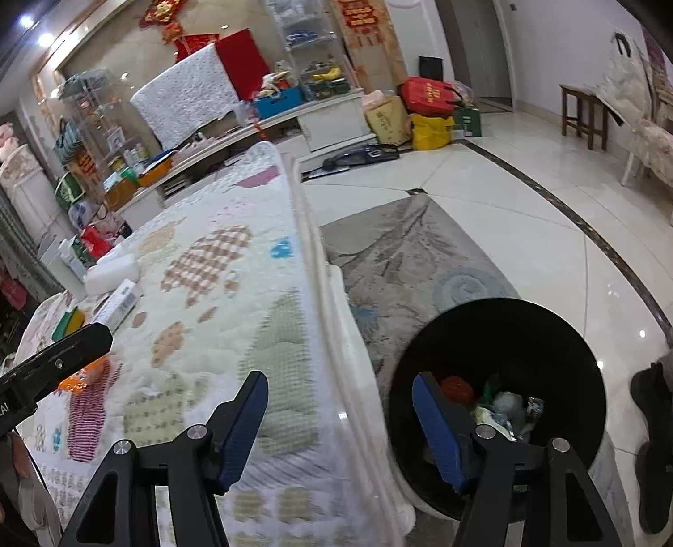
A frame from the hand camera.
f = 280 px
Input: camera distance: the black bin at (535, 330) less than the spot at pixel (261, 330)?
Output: No
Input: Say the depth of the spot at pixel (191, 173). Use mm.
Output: 1719 mm
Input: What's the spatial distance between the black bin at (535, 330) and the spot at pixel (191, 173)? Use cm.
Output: 210.7 cm
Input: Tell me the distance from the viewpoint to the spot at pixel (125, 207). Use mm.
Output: 1547 mm
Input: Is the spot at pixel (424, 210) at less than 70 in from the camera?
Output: Yes
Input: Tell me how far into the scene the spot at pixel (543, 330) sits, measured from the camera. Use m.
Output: 0.213 m
